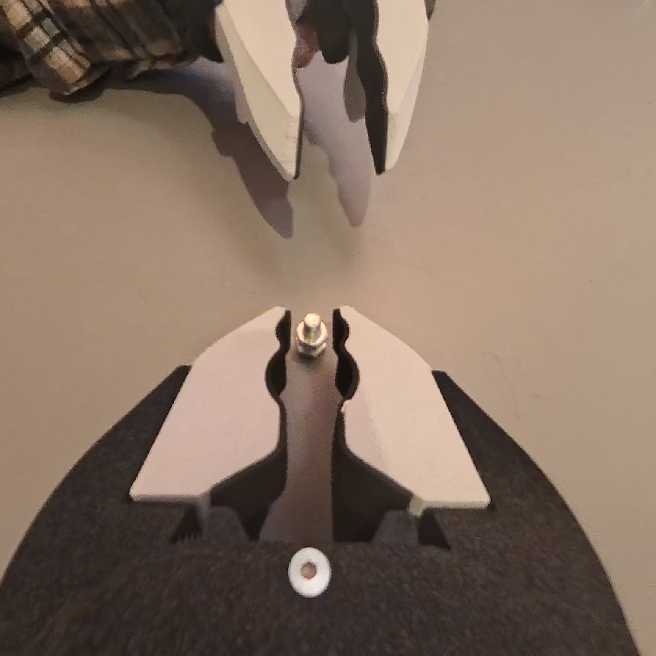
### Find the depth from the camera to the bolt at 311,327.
14.4 centimeters.

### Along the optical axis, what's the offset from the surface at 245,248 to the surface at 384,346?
-8.6 centimeters.

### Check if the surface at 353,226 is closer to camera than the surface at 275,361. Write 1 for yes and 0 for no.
0

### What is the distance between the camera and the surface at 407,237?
20.0 centimeters.

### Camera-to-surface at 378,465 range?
6.9 centimeters.

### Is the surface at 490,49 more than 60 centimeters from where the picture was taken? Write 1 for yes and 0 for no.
0

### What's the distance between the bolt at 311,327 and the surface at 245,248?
7.5 centimeters.

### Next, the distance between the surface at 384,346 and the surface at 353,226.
11.7 centimeters.

